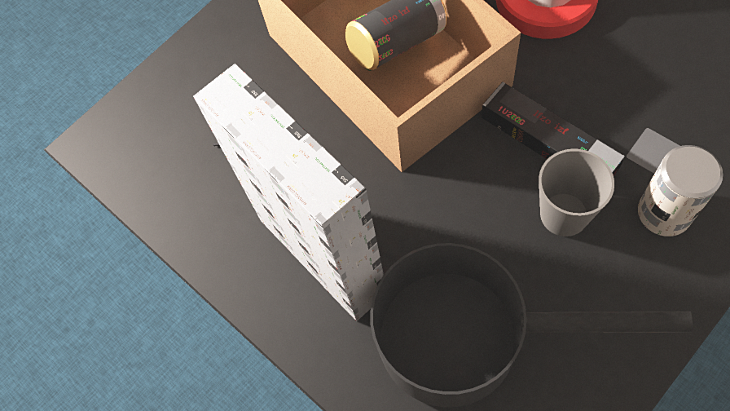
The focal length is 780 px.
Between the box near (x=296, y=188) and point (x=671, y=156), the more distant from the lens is point (x=671, y=156).
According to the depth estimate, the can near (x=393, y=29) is 962 mm from the camera.
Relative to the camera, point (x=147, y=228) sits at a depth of 1028 mm.
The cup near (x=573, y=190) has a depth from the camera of 979 mm.
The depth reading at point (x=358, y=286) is 862 mm.
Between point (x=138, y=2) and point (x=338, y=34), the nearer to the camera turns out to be point (x=338, y=34).
